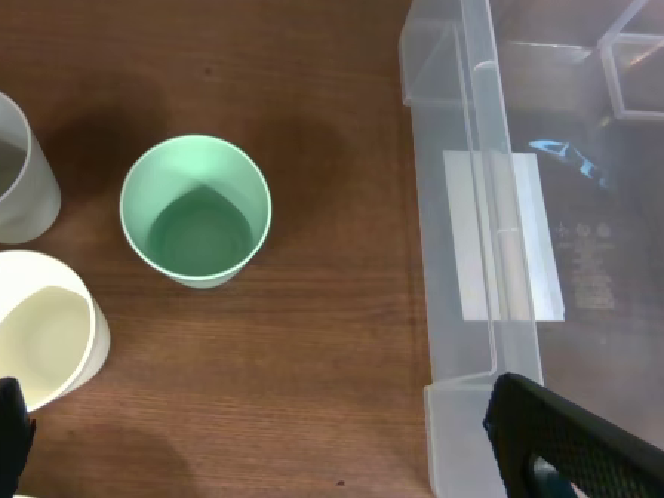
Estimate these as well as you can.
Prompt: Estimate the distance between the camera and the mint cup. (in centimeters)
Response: Around 31.5 cm.

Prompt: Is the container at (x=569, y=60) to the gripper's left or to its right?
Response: Right.

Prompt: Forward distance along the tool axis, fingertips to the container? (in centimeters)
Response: Around 34.2 cm.

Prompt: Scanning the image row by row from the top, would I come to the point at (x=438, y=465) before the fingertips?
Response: No.

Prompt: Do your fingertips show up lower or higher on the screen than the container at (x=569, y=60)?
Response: Lower.

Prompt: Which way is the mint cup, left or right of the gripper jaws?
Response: Left.

